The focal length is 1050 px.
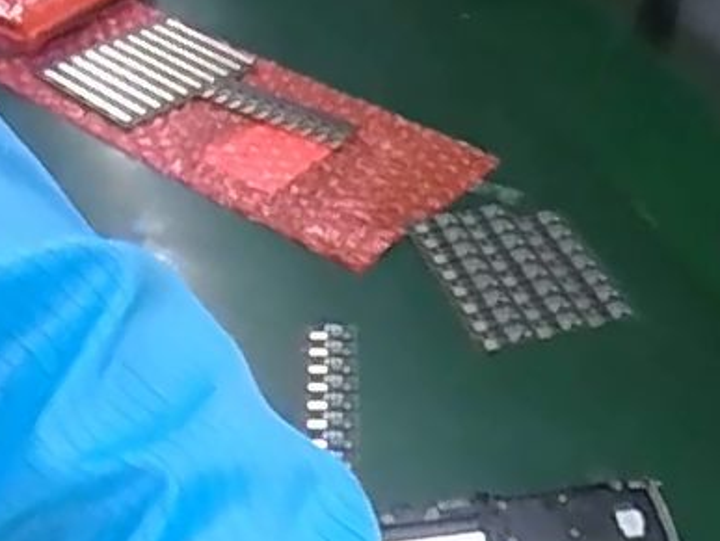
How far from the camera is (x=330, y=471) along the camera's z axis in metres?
0.27

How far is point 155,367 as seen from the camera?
0.26m

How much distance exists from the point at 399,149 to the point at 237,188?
88mm

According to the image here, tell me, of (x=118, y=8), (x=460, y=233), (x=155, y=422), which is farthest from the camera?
(x=118, y=8)

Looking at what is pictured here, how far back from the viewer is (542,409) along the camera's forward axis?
1.399 ft

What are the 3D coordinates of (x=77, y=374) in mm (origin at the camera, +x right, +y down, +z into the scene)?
(-67, 25, 252)

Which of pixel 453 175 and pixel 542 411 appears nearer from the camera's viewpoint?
pixel 542 411

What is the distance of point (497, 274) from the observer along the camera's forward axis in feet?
1.56

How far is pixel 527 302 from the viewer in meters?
0.46

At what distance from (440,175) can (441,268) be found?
7.3 centimetres

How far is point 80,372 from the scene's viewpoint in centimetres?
25.3

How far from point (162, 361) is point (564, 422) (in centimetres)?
21.1

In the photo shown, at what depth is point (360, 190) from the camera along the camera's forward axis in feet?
1.71

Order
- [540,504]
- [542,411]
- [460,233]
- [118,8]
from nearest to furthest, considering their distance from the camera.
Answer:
[540,504] → [542,411] → [460,233] → [118,8]

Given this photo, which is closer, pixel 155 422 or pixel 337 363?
pixel 155 422

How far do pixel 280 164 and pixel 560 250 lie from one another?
0.499 ft

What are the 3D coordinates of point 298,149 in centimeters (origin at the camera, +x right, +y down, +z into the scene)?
(-3.2, -6.3, 54.8)

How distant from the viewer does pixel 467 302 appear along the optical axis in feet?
1.51

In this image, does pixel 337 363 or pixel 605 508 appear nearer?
pixel 605 508

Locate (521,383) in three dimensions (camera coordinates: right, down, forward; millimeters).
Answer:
(67, 47, 433)

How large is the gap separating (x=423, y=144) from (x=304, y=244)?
101 millimetres

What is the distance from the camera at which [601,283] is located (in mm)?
467

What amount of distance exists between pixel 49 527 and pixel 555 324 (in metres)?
0.26
